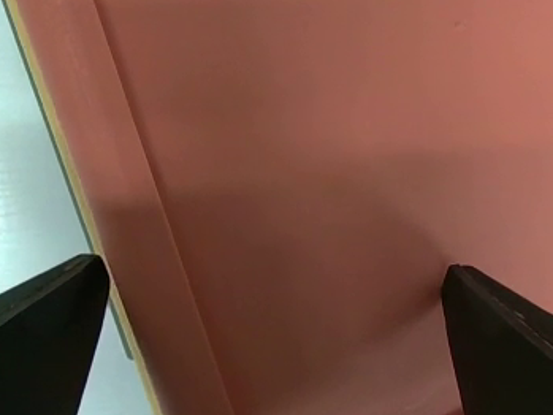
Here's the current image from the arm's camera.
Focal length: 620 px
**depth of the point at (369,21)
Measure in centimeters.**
About 13.8 centimeters.

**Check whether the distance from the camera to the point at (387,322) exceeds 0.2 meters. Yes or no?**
No.

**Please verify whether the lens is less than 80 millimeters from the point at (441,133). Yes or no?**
No.

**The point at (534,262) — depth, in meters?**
About 0.161 meters.

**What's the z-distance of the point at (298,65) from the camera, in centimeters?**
About 13.3 centimeters.

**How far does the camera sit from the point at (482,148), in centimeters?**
About 15.2 centimeters.

